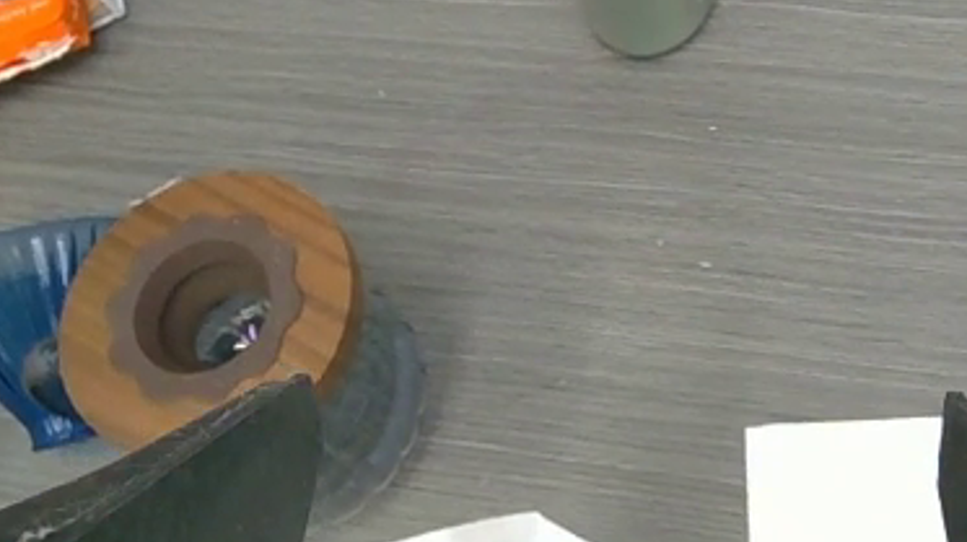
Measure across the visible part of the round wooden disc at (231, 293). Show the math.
Real size ≈ 10.2 cm
Edges: (57, 343), (354, 259)
Size in the image = √((354 − 57)² + (343 − 259)²) = 309 px
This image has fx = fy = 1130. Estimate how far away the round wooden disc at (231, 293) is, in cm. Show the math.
Distance from the camera = focal length × real size ÷ size in the image = 1130 × 10.2 ÷ 309 = 37.3 cm
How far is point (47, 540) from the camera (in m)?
0.09
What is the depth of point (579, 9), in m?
0.52
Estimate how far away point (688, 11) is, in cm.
48.3
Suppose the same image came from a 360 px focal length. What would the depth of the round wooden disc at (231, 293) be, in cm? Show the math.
Distance from the camera = focal length × real size ÷ size in the image = 360 × 10.2 ÷ 309 = 11.9 cm
